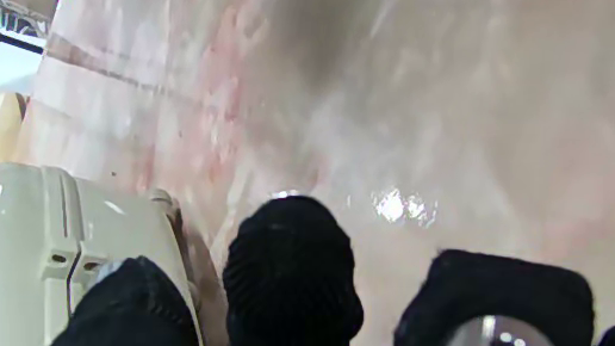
is the camera less than 30 cm away from the spot at <353, 216>

Yes.

what depth is the spot at <351, 70> at

22.3 cm.

So how far away from us is the spot at <564, 34> in this picture?

15.8 cm.

As seen in the photo, which lies farther from the camera: the spot at <604, 297> or the spot at <530, 202>?

The spot at <530, 202>.

Along the viewing direction, how far away is the spot at <598, 224>?

13.6 cm.

Quick check: how far is the spot at <530, 202> from the spot at <585, 230>?

1.5 cm.

How far is the spot at <585, 230> from me, looking through this camera?

13.8 cm.

Estimate the true distance between the spot at <564, 34> and the spot at <351, 70>.

7.8 cm.

